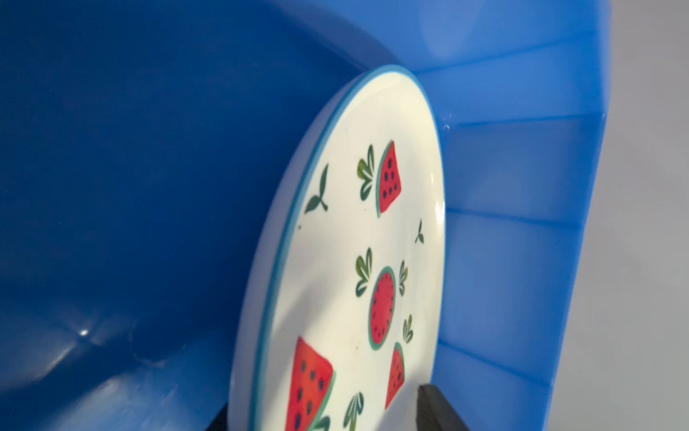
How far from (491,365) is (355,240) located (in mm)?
159

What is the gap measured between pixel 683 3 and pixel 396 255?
2.038 ft

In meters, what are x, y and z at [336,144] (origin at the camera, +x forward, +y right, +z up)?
(0.104, -0.003, 0.022)

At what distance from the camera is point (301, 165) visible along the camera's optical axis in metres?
0.078

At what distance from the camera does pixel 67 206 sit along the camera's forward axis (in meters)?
0.077

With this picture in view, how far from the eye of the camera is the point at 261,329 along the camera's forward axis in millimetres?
62

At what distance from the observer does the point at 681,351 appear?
496 millimetres

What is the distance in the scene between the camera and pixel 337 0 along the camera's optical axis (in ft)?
0.356

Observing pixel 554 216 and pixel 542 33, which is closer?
pixel 542 33

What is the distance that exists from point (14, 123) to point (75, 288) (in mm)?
40

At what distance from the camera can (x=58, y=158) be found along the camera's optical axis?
75 millimetres

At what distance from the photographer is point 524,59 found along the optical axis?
0.140m

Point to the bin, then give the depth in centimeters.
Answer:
[506,243], 21.6 centimeters

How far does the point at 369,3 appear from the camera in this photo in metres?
0.109

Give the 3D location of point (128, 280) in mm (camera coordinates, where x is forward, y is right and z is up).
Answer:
(90, -65, -18)

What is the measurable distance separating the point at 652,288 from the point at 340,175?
0.640m

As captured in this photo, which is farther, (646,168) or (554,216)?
(646,168)

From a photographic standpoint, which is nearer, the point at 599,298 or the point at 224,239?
the point at 224,239
